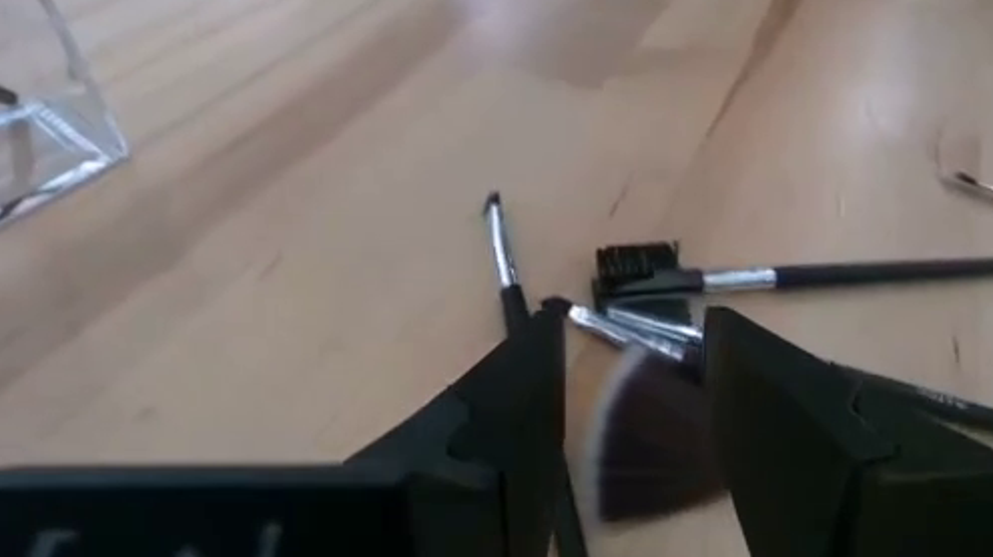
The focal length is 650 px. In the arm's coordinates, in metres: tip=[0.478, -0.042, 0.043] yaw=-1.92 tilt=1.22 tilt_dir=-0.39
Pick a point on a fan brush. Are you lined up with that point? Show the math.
Fan brush: at (632, 443)
Going straight down, the gripper lands at: (606, 473)
Offset right in the picture ≈ 0.006 m
Offset up in the picture ≈ 0.007 m
Picture right, in the arm's axes = (cos(yaw), sin(yaw)) = (cos(-1.92), sin(-1.92)) = (-0.342, -0.940)
Picture up, in the arm's axes = (-sin(yaw), cos(yaw)) = (0.940, -0.342)
Move = offset right * picture right + offset up * picture up = 0.006 * (-0.342, -0.940) + 0.007 * (0.940, -0.342) = (0.005, -0.008) m
Goal = tip + move = (0.478, -0.042) + (0.005, -0.008) = (0.483, -0.050) m
Length of the move = sqrt(0.005^2 + (-0.008)^2) = 0.009 m
Lined up (within 0.02 m)? 0.009 < 0.02, so yes
